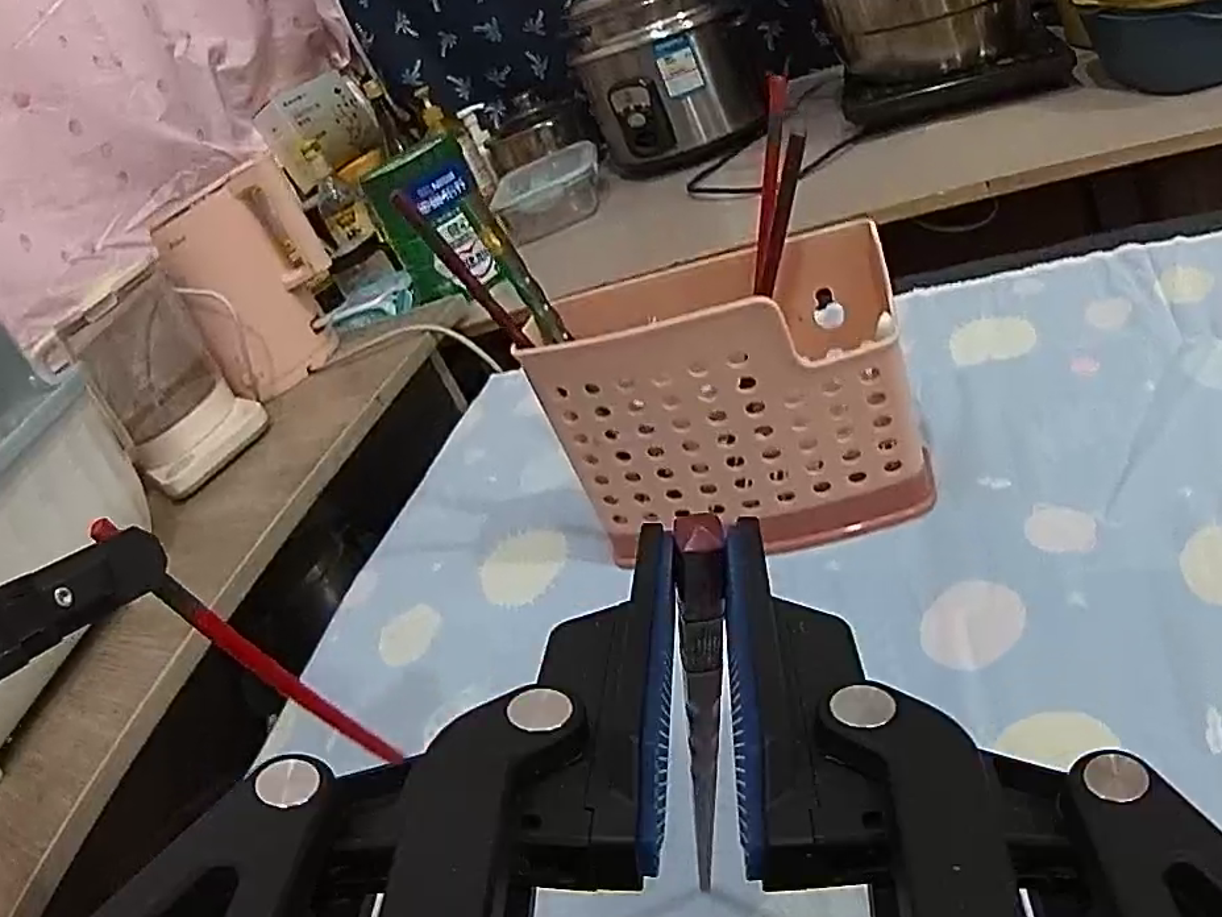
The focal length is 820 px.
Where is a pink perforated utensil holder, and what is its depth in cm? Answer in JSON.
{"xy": [694, 393], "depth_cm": 38.8}
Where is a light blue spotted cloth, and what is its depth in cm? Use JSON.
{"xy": [1192, 547], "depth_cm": 31.4}
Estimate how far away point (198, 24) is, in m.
1.006
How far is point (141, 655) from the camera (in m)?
0.460
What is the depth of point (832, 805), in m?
0.067
